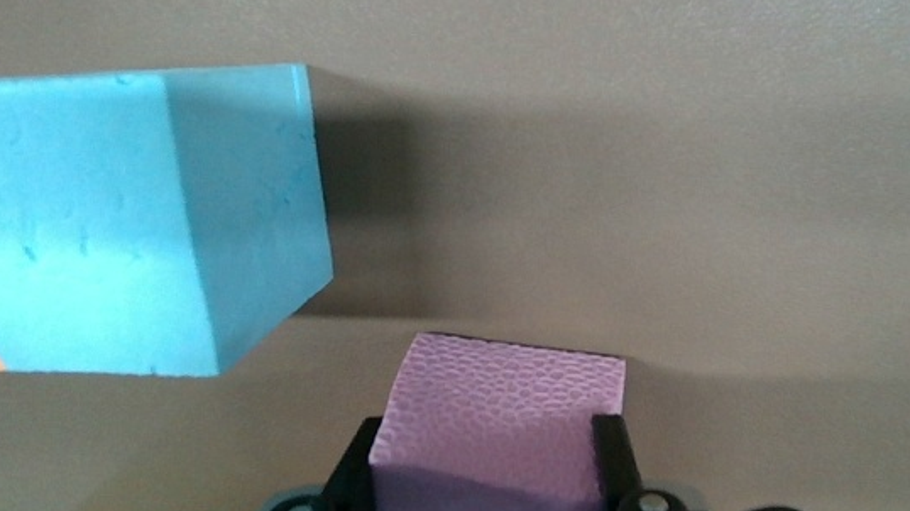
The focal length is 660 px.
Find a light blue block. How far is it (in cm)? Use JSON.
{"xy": [158, 219], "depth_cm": 12.5}
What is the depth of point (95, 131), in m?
0.122
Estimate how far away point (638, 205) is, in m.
0.172
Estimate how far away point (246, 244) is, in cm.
14.4
